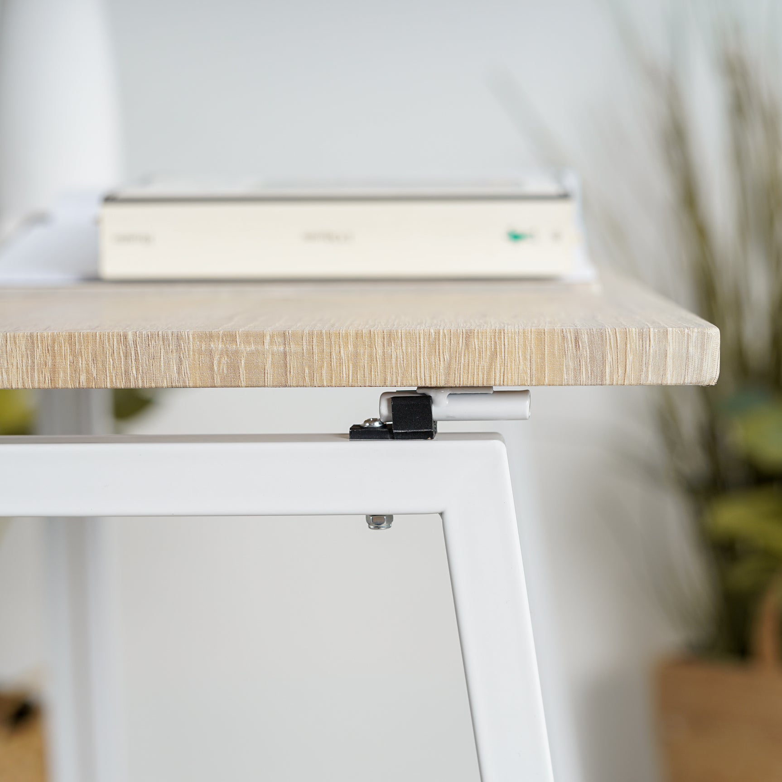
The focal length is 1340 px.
1. Need to know how long the cream colored book is before moving on. Answer in a sentence.
It's about 23 centimetres long.
2. Decide: the black plastic bracket or the white metal tube located at <466, 403>, larger in actual size. Tell me briefly.
Going with the white metal tube.
3. how far between the cream colored book located at <342, 231> and the black plastic bracket located at <401, 421>
Tell me briefly.
22 centimetres
4. The white metal tube located at <466, 403> width? Tell me briefly.
Around 1 centimetre, I'd say.
